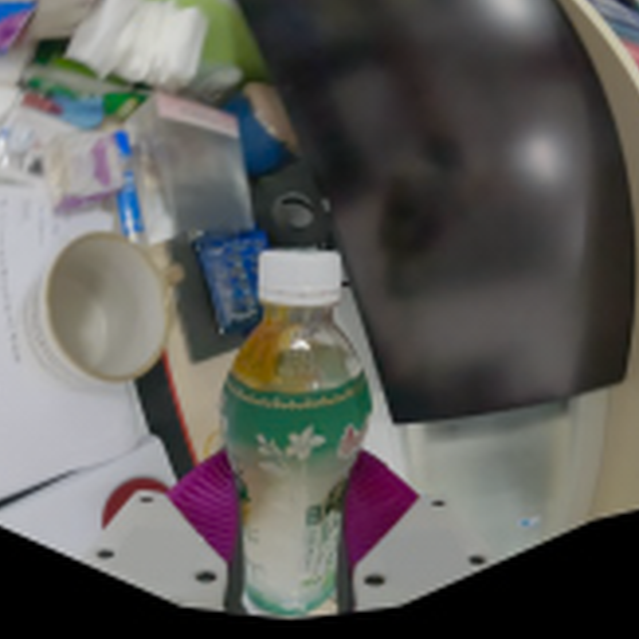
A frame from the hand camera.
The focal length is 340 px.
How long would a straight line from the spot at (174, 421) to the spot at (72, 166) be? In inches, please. Approximately 9.5in
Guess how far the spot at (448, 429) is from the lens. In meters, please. Approximately 0.457m
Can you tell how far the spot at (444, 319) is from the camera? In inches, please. Approximately 13.0in
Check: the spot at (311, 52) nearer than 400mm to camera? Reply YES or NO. YES
